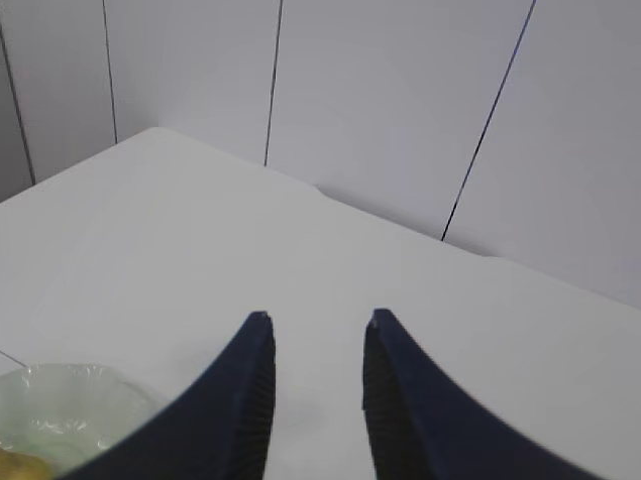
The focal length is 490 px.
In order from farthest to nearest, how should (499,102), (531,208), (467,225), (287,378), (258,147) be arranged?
(258,147) → (467,225) → (531,208) → (499,102) → (287,378)

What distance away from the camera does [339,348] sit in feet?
2.33

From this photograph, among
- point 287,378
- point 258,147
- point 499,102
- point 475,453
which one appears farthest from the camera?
point 258,147

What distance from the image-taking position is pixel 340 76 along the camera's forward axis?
0.87 metres

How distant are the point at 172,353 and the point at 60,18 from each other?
2.810ft

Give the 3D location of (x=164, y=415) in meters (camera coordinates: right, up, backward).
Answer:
(-0.024, -0.026, -0.076)

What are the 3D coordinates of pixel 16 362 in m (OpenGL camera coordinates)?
(-0.372, -0.150, -0.619)

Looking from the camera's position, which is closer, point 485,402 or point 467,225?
point 485,402

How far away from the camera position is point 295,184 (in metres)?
1.04

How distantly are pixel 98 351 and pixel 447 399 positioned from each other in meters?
0.66

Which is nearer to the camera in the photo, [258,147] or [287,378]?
[287,378]

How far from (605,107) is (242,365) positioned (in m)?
0.78

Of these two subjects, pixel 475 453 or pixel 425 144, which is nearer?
pixel 475 453

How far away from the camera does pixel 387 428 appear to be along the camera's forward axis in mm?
94

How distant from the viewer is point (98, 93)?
45.66 inches

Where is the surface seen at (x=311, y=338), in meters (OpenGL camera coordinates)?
(-0.013, -0.141, -0.716)

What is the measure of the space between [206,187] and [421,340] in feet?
1.68

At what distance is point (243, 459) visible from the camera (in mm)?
75

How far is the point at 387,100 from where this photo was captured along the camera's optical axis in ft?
2.80

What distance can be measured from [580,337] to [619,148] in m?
0.30

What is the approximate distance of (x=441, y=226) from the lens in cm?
94.1

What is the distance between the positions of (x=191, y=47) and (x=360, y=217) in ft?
1.57

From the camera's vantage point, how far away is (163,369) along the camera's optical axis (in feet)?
2.10
